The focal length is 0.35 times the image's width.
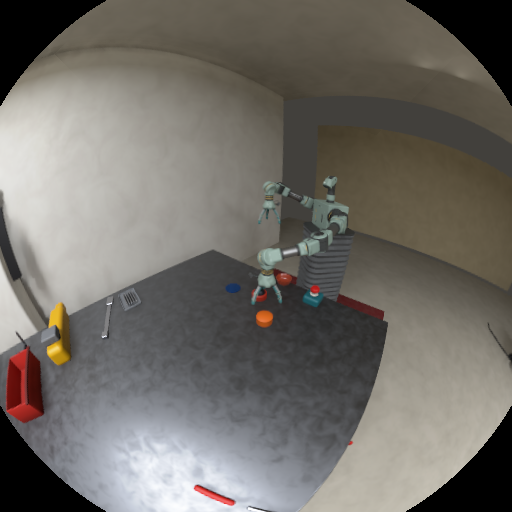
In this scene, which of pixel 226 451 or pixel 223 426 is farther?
pixel 223 426

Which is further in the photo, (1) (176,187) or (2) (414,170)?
(2) (414,170)

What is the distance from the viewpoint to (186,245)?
229.8cm

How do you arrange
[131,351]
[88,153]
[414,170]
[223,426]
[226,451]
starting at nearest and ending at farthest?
[226,451]
[223,426]
[131,351]
[88,153]
[414,170]

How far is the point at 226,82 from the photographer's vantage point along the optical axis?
5.669ft

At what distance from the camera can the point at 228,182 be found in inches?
99.04

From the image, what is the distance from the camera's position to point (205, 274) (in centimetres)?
135.4

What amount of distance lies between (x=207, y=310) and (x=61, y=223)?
67.07 inches

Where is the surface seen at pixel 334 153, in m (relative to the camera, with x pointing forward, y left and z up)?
(4.741, -2.543, 3.320)

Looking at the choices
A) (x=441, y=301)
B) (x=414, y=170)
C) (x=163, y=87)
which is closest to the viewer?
(x=163, y=87)

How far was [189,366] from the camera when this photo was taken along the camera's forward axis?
65.8 centimetres

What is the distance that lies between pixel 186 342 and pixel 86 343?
2.189 feet

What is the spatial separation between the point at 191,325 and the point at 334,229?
3.131 feet

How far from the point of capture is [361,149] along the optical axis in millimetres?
4127

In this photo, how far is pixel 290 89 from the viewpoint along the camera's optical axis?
229.0 centimetres

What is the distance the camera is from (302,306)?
104.1 cm

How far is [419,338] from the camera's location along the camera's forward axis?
144.9 cm

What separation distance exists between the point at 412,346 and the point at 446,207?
467.3cm

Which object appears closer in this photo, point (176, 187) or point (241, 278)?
point (241, 278)

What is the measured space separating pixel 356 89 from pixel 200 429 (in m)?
4.211

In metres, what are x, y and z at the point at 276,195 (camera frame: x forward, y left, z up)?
(3.578, -0.429, 1.266)

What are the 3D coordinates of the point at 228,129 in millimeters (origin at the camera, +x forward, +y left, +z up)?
(2143, 403, 1855)

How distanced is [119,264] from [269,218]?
285.7 centimetres
